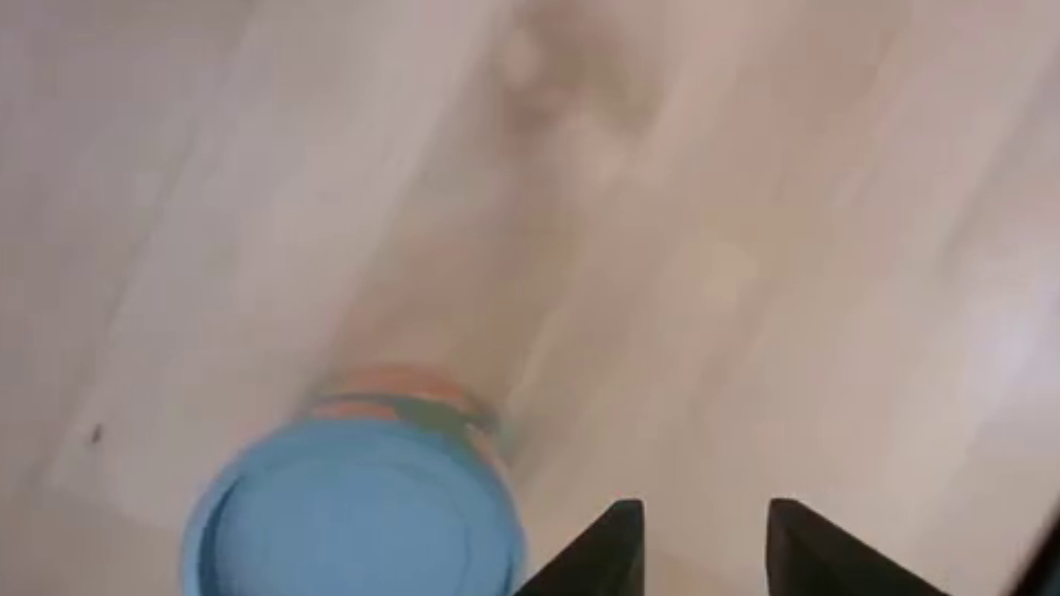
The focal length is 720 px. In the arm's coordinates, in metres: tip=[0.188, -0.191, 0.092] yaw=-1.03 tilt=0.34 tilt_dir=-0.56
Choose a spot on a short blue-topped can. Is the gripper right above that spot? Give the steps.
Short blue-topped can: pixel (356, 559)
Going straight down, the gripper lands at: (570, 405)
Error right in the image ≈ -0.054 m
Error up in the image ≈ -0.016 m
Image right, in the arm's axes = (cos(yaw), sin(yaw)) = (cos(-1.03), sin(-1.03)) = (0.515, -0.857)
Image up, in the arm's axes = (-sin(yaw), cos(yaw)) = (0.857, 0.515)
Move = error right · image right + error up · image up = -0.054 · (0.515, -0.857) + (-0.016) · (0.857, 0.515) = (-0.042, 0.038) m
New position = tip + move = (0.188, -0.191) + (-0.042, 0.038) = (0.146, -0.153) m
Distance to move = √((-0.042)² + 0.038²) = 0.057 m
Lined up (within 0.02 m)? 0.057 ≥ 0.02, so no
